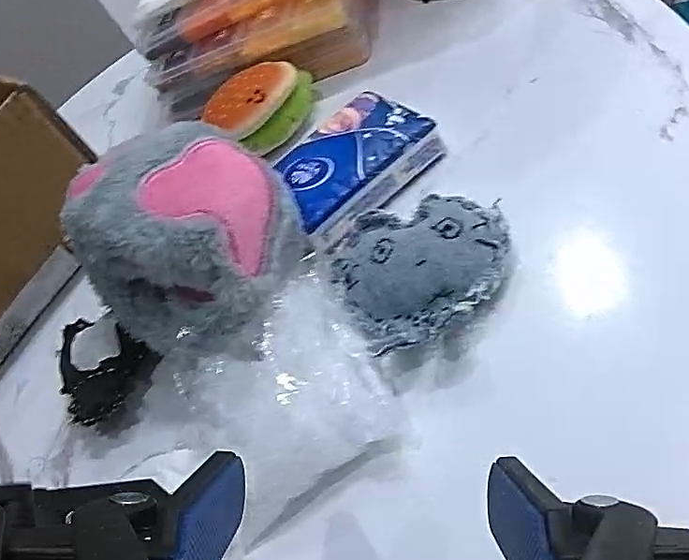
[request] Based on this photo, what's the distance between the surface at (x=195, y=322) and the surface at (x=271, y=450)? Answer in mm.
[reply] 60
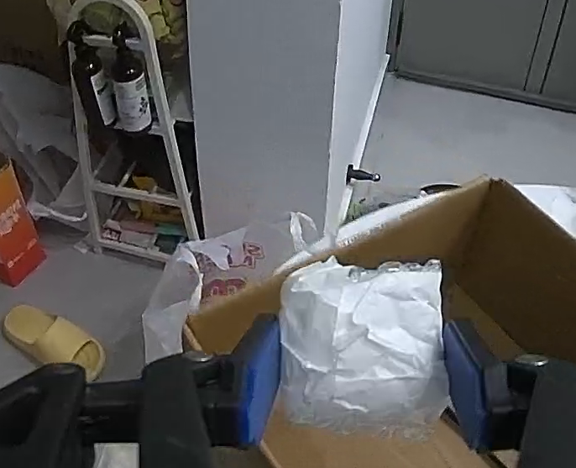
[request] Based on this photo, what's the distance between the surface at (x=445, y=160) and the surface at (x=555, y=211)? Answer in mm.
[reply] 1206
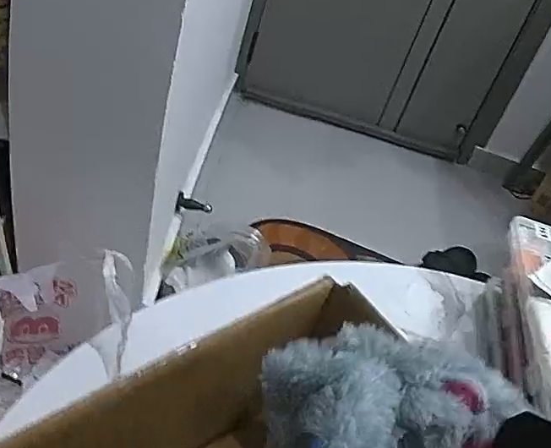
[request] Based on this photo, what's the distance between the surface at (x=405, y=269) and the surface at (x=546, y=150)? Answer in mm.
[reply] 1531
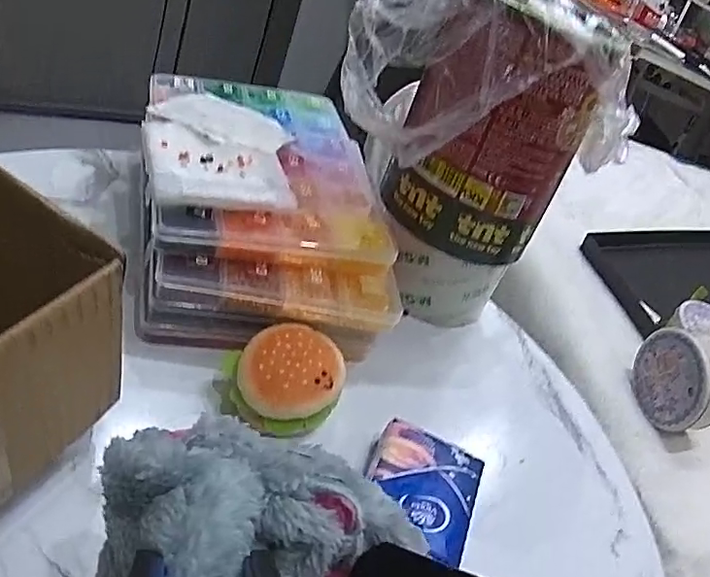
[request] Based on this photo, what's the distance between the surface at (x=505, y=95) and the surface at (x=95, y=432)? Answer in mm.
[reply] 252
